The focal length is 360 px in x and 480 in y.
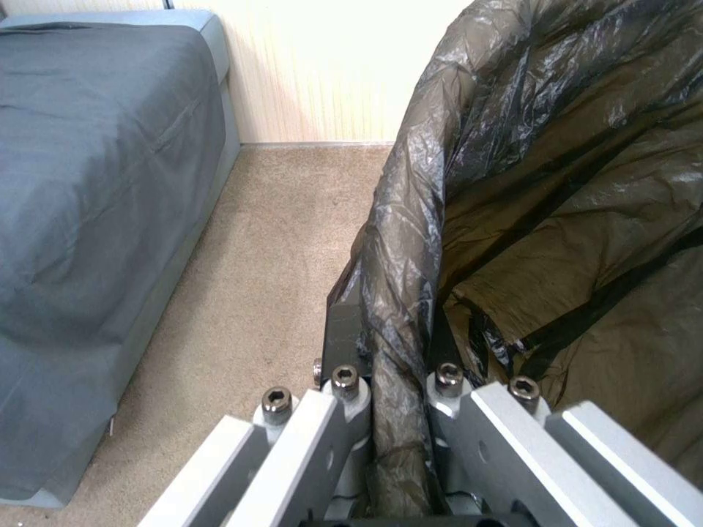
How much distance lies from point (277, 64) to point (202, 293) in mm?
492

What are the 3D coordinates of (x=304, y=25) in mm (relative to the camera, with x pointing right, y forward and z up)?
(-116, 864, 435)

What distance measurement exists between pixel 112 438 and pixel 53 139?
0.35 m

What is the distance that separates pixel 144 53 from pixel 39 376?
0.50 meters

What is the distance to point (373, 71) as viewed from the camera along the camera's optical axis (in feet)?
3.02

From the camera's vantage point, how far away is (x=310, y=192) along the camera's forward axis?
0.93 m

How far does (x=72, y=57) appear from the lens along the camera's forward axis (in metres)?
0.68

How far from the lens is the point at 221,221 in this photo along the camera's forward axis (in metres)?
0.88

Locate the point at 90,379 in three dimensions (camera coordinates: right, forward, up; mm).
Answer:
(-317, 429, -103)

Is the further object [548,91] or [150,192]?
[150,192]

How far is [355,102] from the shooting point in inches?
38.74

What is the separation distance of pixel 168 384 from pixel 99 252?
23.2cm

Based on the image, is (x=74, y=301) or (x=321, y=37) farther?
(x=321, y=37)

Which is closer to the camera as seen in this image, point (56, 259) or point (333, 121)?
point (56, 259)

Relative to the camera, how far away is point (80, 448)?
1.699ft

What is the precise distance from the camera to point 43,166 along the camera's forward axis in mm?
454

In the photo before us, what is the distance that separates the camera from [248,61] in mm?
935

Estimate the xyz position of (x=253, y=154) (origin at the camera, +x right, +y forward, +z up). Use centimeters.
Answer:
(-28.9, 104.0, 24.2)

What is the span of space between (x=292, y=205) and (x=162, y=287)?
1.103ft

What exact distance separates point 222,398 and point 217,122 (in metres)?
0.46

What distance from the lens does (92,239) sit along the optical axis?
460 mm

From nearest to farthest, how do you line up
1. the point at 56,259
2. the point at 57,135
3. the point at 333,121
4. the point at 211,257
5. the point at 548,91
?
1. the point at 548,91
2. the point at 56,259
3. the point at 57,135
4. the point at 211,257
5. the point at 333,121

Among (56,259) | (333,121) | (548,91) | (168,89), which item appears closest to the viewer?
(548,91)
